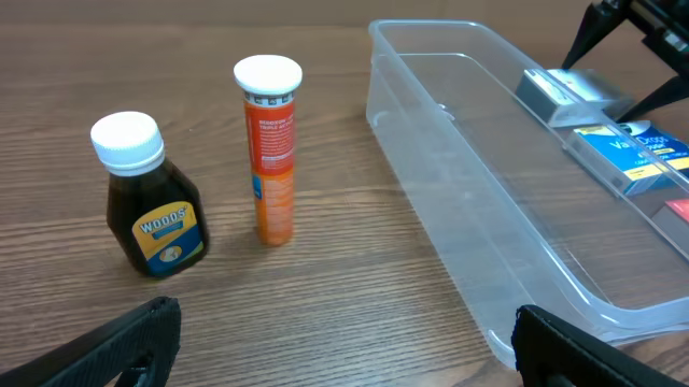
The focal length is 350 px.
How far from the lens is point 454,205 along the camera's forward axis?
0.245m

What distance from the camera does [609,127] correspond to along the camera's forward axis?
26.2 centimetres

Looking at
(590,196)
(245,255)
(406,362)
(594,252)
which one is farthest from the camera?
(590,196)

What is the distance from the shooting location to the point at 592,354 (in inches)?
2.64

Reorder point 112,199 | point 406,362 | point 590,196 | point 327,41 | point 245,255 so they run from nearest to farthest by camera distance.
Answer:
1. point 112,199
2. point 406,362
3. point 245,255
4. point 590,196
5. point 327,41

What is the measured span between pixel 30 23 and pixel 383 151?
50.6 centimetres

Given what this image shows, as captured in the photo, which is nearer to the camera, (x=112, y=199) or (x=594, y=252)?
(x=112, y=199)

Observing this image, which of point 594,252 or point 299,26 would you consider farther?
point 299,26

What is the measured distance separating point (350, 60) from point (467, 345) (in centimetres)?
39.4

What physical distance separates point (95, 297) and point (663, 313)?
314mm

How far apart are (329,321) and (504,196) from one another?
13.3 centimetres

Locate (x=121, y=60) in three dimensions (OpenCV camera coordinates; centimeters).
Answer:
(-27.5, -16.4, 42.3)

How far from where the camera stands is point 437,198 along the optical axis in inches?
10.50

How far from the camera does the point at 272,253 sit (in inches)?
10.21

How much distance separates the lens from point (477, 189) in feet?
0.711

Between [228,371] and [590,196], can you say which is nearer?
[228,371]

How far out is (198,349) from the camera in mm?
207

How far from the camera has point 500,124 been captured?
0.375 meters

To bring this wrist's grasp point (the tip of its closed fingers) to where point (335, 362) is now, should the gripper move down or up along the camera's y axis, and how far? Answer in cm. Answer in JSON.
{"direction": "down", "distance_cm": 6.8}

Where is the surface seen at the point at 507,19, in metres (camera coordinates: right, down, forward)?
(0.299, -0.325, 0.642)

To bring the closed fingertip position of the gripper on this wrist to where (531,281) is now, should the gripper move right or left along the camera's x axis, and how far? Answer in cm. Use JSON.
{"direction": "right", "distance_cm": 10.0}

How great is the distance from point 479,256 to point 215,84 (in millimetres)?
347

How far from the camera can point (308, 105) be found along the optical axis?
39.9 cm

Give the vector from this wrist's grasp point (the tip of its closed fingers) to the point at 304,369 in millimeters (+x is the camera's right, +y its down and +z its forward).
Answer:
(-24, 70, 111)

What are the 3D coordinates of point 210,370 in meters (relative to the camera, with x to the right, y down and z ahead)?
(-0.078, 0.101, 0.200)

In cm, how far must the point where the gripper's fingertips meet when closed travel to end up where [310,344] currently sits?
13.7

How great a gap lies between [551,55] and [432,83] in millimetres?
342
